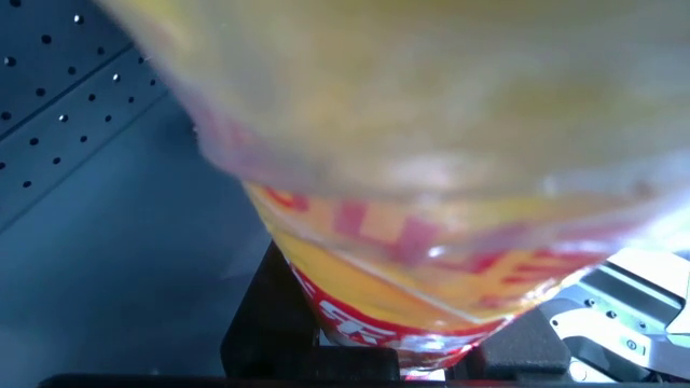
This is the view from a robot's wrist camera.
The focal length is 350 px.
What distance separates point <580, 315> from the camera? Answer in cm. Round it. approx. 39 centimetres
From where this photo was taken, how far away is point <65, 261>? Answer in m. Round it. approx. 0.25 metres
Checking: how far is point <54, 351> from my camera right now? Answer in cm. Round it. approx. 22 centimetres
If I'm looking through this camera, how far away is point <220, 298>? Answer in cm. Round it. approx. 25 centimetres
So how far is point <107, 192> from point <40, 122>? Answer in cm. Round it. approx. 6 centimetres
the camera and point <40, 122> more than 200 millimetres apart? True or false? true
